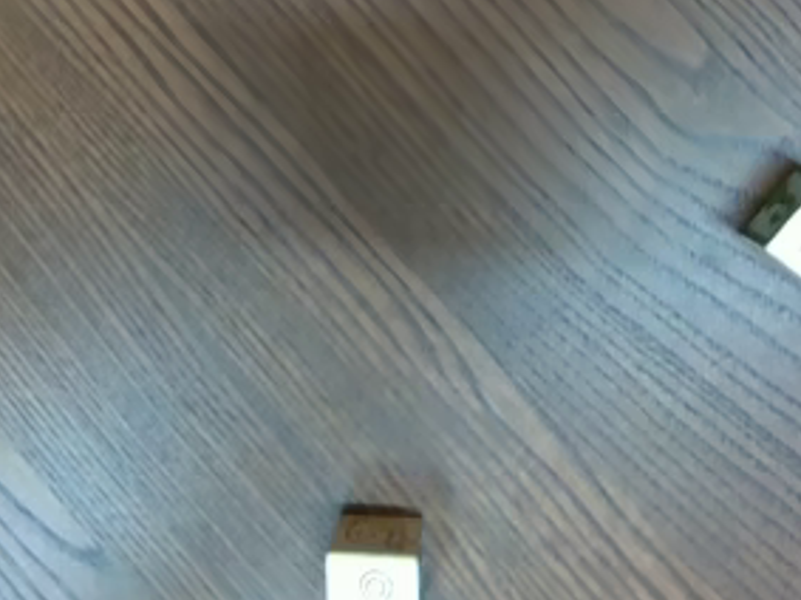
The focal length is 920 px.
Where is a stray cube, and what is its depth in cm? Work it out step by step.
Pixel: (372, 561)
Opposite edges: (326, 574), (416, 576)
Size in pixels = √((416 - 326)² + (576 - 574)²) = 90 px
Real size ≈ 3.0 cm
Distance from the camera = focal length × real size / size in pixels = 920 × 3.0 / 90 = 30.7 cm
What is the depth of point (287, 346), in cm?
32.8
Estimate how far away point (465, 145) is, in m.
0.312
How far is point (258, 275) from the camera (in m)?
0.327
